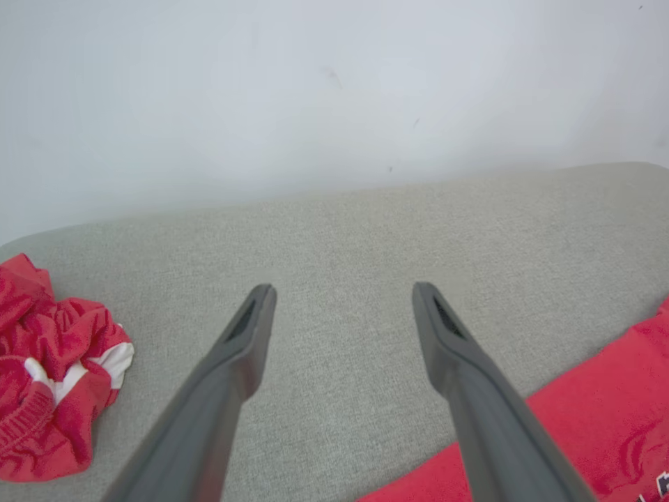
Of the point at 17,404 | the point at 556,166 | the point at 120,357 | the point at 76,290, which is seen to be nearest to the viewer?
the point at 17,404

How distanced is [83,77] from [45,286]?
31.3cm

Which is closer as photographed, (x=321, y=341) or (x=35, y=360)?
(x=35, y=360)

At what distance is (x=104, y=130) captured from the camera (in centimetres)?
47.5

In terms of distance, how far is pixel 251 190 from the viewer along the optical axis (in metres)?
0.617

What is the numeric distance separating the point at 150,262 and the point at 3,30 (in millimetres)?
330

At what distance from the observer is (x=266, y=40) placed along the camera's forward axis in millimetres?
450

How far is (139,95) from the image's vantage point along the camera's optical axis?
0.455 m

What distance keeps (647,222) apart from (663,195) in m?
0.117

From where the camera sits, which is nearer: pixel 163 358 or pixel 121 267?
pixel 163 358

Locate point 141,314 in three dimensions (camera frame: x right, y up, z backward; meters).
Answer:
(-0.165, -0.054, -0.293)

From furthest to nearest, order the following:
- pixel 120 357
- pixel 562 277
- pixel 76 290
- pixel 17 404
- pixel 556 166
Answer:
pixel 556 166 > pixel 562 277 > pixel 76 290 > pixel 120 357 > pixel 17 404

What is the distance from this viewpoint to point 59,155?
0.481m

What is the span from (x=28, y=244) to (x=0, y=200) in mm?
231

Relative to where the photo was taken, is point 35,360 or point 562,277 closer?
point 35,360

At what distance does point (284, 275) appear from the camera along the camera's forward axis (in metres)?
0.331

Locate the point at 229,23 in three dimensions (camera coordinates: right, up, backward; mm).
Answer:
(-134, 289, -424)

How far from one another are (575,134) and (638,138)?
0.227 meters

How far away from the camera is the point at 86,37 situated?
0.393 m

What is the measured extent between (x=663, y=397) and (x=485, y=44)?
0.529 metres

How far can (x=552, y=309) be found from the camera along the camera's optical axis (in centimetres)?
32.4

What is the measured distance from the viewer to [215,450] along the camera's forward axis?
6.3cm

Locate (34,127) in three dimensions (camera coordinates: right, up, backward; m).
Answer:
(-0.406, 0.167, -0.446)
